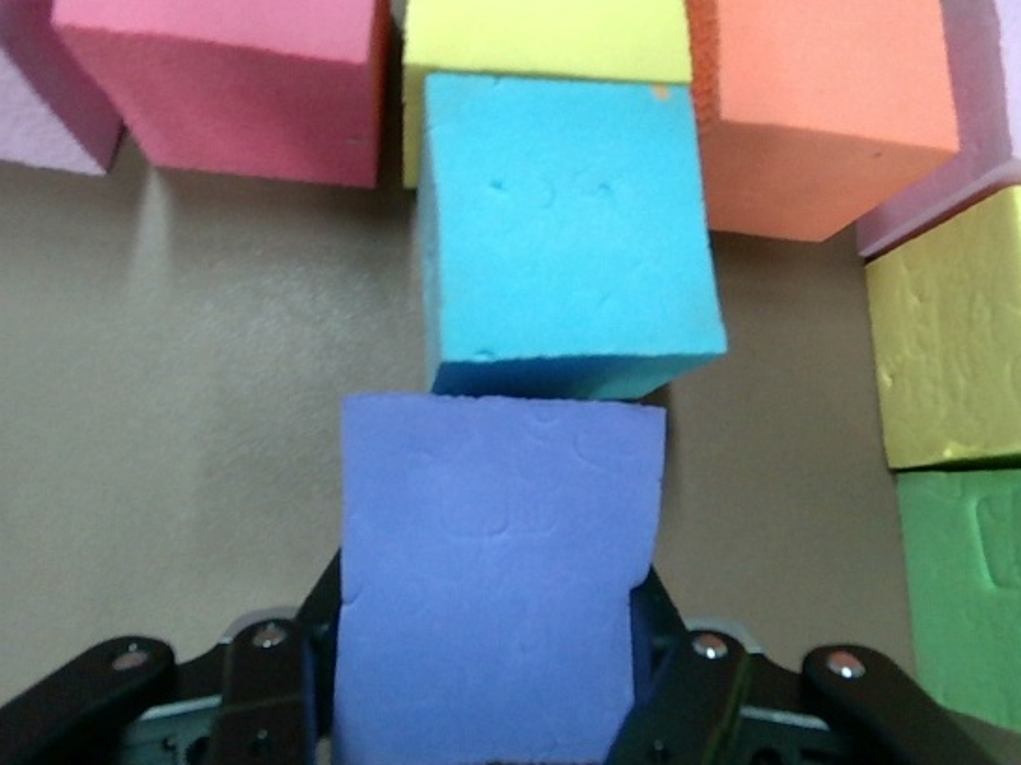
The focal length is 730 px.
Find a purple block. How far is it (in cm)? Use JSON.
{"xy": [501, 514], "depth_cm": 12.8}
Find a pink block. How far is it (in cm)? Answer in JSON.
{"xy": [223, 4], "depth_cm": 14.3}
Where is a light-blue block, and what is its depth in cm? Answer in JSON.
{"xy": [566, 241], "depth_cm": 14.4}
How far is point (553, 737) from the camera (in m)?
0.122
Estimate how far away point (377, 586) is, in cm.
12.1
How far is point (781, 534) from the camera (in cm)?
19.9
